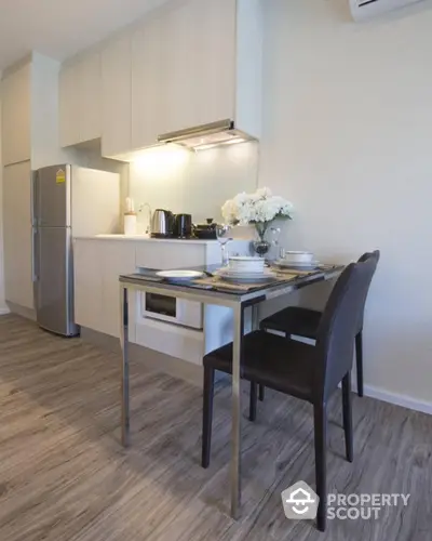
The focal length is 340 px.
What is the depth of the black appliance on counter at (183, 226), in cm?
259.4
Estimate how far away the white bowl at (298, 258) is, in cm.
198.0
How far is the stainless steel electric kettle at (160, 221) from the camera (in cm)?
266.6
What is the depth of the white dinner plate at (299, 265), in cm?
193.4
